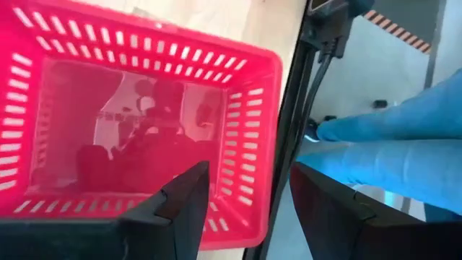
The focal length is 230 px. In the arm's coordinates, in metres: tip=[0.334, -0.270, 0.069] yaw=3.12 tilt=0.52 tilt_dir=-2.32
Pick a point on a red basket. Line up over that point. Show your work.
Red basket: pixel (138, 97)
Where the gripper would land: (210, 160)
Offset right in the image ≈ -0.052 m
Offset up in the image ≈ 0.046 m
Image right, in the arm's axes = (cos(yaw), sin(yaw)) = (cos(3.12), sin(3.12)) = (-1.000, 0.022)
Image up, in the arm's axes = (-sin(yaw), cos(yaw)) = (-0.022, -1.000)
Move = offset right × image right + offset up × image up = -0.052 × (-1.000, 0.022) + 0.046 × (-0.022, -1.000) = (0.051, -0.047) m
Goal = tip + move = (0.334, -0.270) + (0.051, -0.047) = (0.385, -0.317) m
Distance to move = √(0.051² + (-0.047)²) = 0.069 m
Lined up before moving (within 0.02 m)? 0.069 ≥ 0.02, so no
